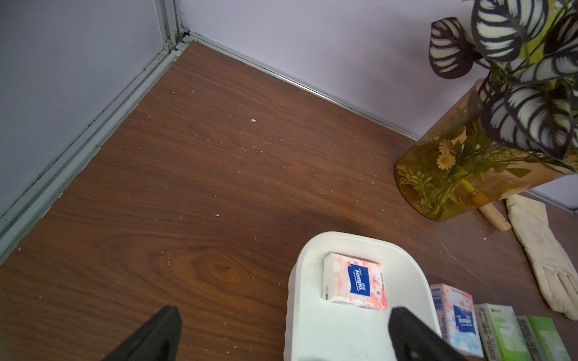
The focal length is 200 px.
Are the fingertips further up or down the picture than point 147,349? up
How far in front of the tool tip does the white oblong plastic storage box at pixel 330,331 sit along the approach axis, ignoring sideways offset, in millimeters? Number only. 85
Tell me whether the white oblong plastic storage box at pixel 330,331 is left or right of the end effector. right
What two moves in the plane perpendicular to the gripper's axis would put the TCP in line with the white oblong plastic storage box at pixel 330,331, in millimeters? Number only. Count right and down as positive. 48, 154
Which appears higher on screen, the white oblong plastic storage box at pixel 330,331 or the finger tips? the finger tips
